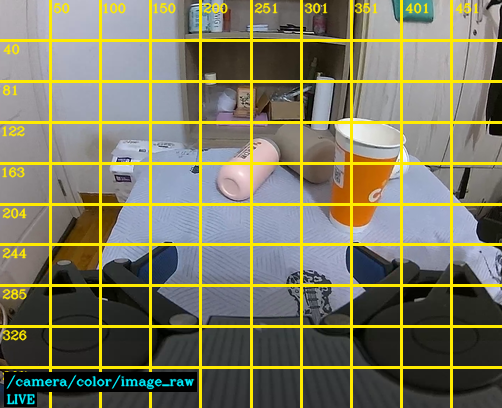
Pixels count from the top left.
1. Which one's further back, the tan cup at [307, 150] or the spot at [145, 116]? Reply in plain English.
Measured from the camera, the farther of the tan cup at [307, 150] and the spot at [145, 116] is the spot at [145, 116].
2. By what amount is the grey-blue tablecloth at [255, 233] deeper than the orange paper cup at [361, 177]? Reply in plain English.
The camera's distance to the grey-blue tablecloth at [255, 233] is greater than its distance to the orange paper cup at [361, 177] by 0.058 m.
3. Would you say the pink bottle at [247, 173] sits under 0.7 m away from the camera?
yes
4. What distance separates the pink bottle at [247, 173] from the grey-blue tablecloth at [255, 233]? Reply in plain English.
As the crow flies, the pink bottle at [247, 173] to the grey-blue tablecloth at [255, 233] is 0.085 m.
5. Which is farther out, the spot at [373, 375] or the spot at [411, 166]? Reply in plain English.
Comparing the spot at [411, 166] and the spot at [373, 375], the more distant object is the spot at [411, 166].
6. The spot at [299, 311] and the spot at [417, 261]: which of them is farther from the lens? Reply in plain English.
Comparing the spot at [417, 261] and the spot at [299, 311], the more distant object is the spot at [417, 261].
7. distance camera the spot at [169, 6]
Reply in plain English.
The estimated depth of the spot at [169, 6] from the camera is 0.806 m.
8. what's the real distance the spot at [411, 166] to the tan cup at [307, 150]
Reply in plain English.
A string stretched from the spot at [411, 166] to the tan cup at [307, 150] would measure 0.278 m.
